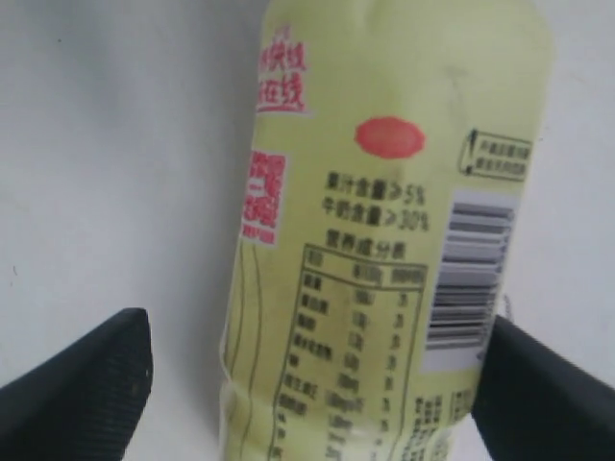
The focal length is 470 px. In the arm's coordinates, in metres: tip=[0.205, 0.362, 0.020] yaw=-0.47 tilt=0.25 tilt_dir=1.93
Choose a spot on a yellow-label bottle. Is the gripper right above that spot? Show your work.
Yellow-label bottle: pixel (384, 240)
Spot straight below the gripper: (304, 338)
Gap right in the picture ≈ 0.018 m
Gap up in the picture ≈ 0.033 m
Picture right, in the arm's axes = (cos(yaw), sin(yaw)) = (cos(-0.47), sin(-0.47)) = (0.892, -0.453)
Picture up, in the arm's axes = (-sin(yaw), cos(yaw)) = (0.453, 0.892)
Move = gap right × picture right + gap up × picture up = 0.018 × (0.892, -0.453) + 0.033 × (0.453, 0.892) = (0.031, 0.021) m
Goal = tip + move = (0.205, 0.362) + (0.031, 0.021) = (0.236, 0.383) m
Length of the move = √(0.031² + 0.021²) = 0.037 m
Lined up (within 0.02 m)? 0.037 ≥ 0.02, so no
